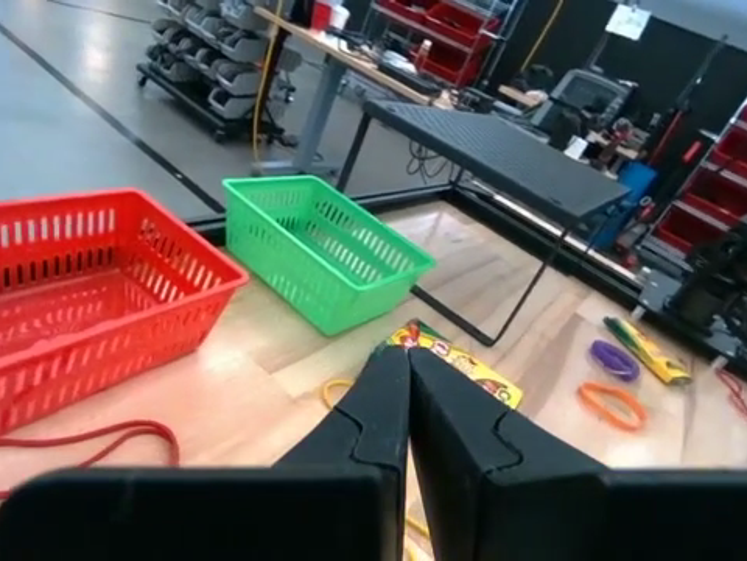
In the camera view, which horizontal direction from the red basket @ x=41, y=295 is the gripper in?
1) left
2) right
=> 2
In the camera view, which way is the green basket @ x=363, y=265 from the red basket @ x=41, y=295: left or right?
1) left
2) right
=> 2
